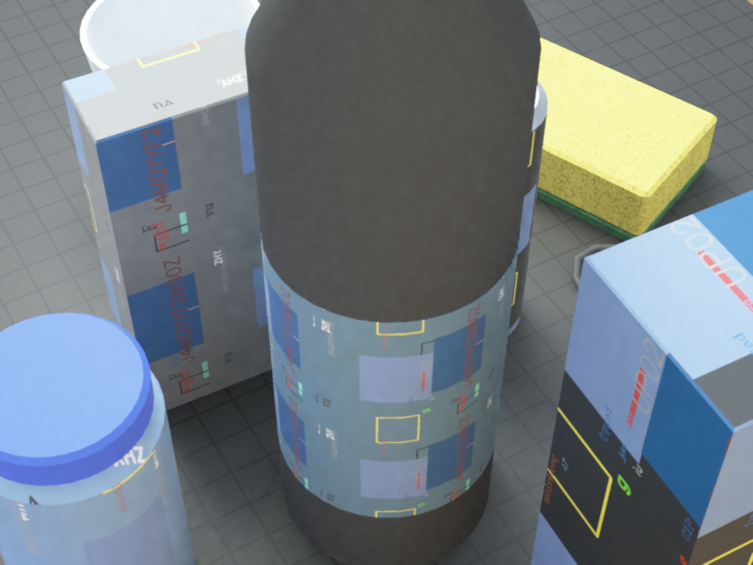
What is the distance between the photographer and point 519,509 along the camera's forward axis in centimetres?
56.0

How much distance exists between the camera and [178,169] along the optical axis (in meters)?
0.497

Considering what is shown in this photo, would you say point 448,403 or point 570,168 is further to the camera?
point 570,168

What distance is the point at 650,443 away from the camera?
1.333 ft

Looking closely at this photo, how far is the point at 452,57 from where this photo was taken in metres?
0.363

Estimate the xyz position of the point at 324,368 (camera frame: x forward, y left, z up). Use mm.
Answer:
(452, 18, -29)

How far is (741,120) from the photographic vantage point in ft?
2.378

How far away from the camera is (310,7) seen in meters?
0.364

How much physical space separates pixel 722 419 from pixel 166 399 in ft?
0.956

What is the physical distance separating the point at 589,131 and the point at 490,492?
0.200m

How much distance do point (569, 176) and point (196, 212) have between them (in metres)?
0.219

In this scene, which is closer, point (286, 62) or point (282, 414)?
point (286, 62)

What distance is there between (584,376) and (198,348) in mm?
202

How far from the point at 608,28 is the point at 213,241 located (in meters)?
0.343

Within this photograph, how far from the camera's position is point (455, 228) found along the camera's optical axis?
399mm

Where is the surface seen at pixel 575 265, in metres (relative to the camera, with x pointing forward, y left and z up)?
(0.648, -0.096, 0.008)

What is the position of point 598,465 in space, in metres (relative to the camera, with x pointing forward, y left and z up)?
(0.446, -0.074, -0.061)

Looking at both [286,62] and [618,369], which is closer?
[286,62]

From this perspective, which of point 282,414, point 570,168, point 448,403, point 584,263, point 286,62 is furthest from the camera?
point 570,168

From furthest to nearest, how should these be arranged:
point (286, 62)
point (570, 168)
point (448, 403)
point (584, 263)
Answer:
point (570, 168)
point (448, 403)
point (584, 263)
point (286, 62)

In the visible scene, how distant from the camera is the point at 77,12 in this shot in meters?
0.787

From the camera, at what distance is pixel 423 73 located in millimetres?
362

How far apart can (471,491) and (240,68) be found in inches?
7.31
